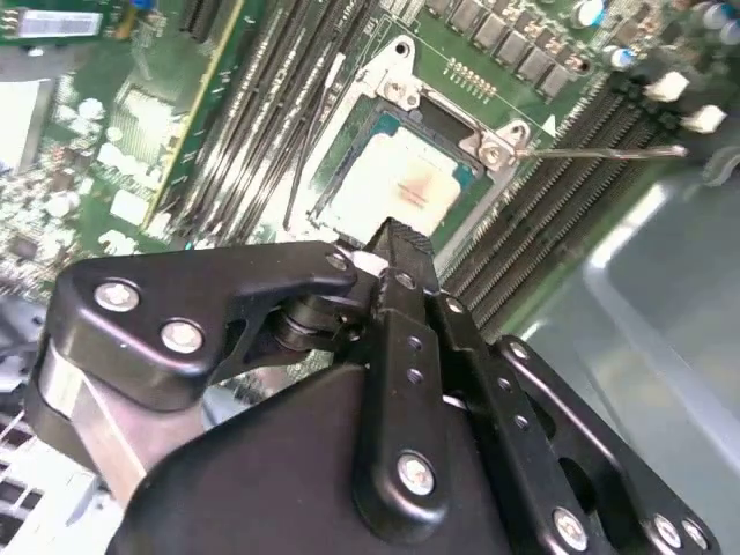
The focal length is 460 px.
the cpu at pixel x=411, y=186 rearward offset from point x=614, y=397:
25 mm.
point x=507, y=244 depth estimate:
207 mm.
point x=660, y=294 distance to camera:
170 mm.
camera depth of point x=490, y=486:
78 mm.
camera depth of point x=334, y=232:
202 mm.
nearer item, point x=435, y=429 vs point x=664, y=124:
Point x=435, y=429.
